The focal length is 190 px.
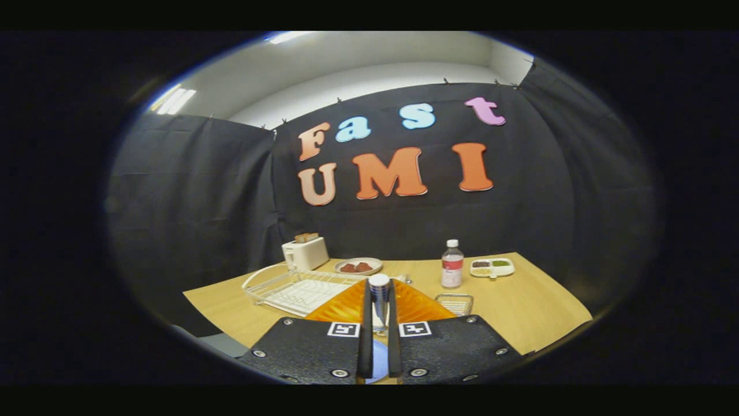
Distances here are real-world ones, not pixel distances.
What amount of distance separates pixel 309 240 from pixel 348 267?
219 mm

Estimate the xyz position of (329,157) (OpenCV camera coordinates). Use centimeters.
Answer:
(-24.2, -35.2, 93.6)

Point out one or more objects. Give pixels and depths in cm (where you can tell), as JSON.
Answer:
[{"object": "small wire basket", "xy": [455, 303]}, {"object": "blue plate", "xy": [378, 363]}, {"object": "white wire dish rack", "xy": [301, 290]}, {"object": "white toaster", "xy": [304, 253], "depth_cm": 69.9}, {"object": "spoon", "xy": [379, 300], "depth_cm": 12.7}, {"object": "table", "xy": [537, 306]}]

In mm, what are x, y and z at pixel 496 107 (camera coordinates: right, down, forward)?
(586, -596, 620)

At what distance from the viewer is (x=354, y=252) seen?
36.05 inches

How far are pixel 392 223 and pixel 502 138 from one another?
68.3 cm

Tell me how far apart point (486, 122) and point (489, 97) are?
0.641 ft

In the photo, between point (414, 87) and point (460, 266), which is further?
point (414, 87)

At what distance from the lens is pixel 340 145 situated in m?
0.908

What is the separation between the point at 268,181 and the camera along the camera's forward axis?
1.043m

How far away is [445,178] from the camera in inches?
29.13

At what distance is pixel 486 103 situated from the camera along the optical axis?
2.088 ft

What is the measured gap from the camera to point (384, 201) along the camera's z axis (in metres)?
0.843

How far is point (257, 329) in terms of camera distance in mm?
306

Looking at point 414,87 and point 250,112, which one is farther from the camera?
point 250,112

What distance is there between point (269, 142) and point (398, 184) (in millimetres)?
933

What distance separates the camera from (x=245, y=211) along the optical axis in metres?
0.912

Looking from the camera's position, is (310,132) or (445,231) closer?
(445,231)
